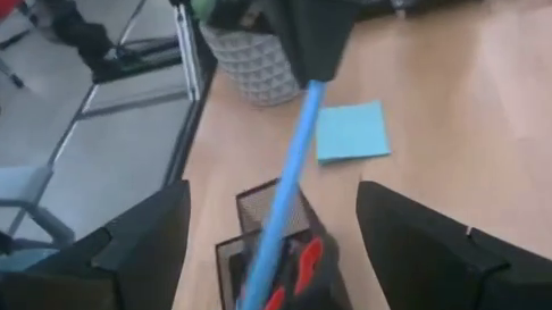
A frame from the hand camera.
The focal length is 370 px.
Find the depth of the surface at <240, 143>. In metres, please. Roughly 0.498m.
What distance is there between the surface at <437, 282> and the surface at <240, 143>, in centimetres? I get 43.2cm.
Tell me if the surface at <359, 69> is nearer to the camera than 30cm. no
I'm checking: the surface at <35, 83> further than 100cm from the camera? yes
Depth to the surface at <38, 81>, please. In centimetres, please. About 304.2cm from the camera.
